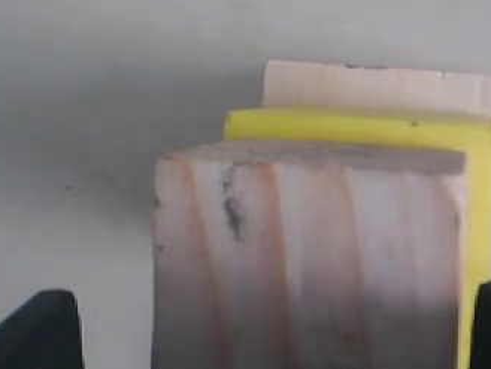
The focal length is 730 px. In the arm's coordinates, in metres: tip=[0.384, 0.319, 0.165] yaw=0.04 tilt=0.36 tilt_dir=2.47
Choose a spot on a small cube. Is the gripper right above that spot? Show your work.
Small cube: pixel (309, 254)
Where the gripper would land: (276, 342)
Gap right in the picture ≈ 0.005 m
Gap up in the picture ≈ 0.015 m
Picture right, in the arm's axes = (cos(yaw), sin(yaw)) = (cos(0.04), sin(0.04)) = (0.999, 0.040)
Picture up, in the arm's axes = (-sin(yaw), cos(yaw)) = (-0.040, 0.999)
Move = gap right * picture right + gap up * picture up = 0.005 * (0.999, 0.040) + 0.015 * (-0.040, 0.999) = (0.004, 0.015) m
Goal = tip + move = (0.384, 0.319) + (0.004, 0.015) = (0.388, 0.334) m
Length of the move = sqrt(0.004^2 + 0.015^2) = 0.016 m
Lined up (within 0.02 m)? 0.016 < 0.02, so yes
